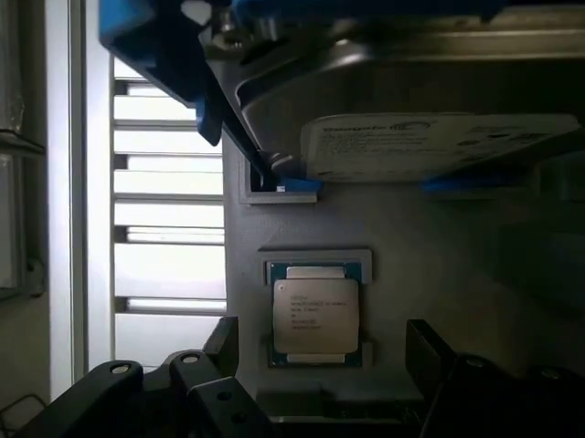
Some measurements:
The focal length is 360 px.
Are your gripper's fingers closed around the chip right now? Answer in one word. No
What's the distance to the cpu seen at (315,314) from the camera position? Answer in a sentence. The distance between the lens and the cpu seen at (315,314) is 17.8 centimetres.
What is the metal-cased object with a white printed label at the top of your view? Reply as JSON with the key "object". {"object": "hard drive"}
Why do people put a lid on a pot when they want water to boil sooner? A lid traps heat and steam, so the water heats up faster.
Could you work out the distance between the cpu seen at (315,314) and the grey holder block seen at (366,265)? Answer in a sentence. The cpu seen at (315,314) and the grey holder block seen at (366,265) sit about 3.5 centimetres from each other.
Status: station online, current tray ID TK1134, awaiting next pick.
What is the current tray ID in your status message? TK1134
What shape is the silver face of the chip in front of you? Square with rounded corners
